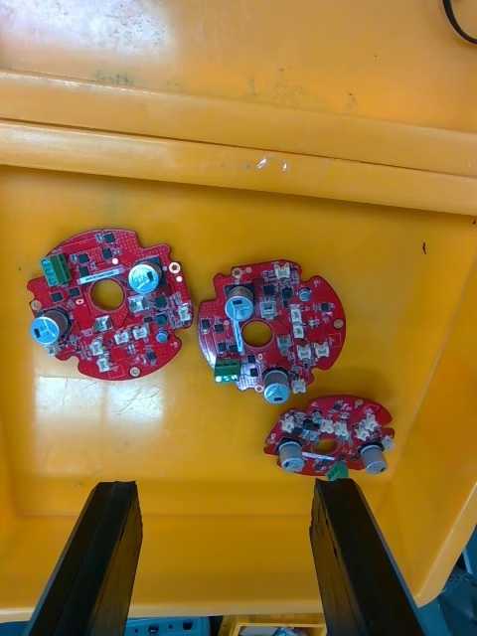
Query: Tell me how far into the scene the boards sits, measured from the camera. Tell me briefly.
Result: It's about 24.2 centimeters away.
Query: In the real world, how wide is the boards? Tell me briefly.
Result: 9.2 centimeters or so.
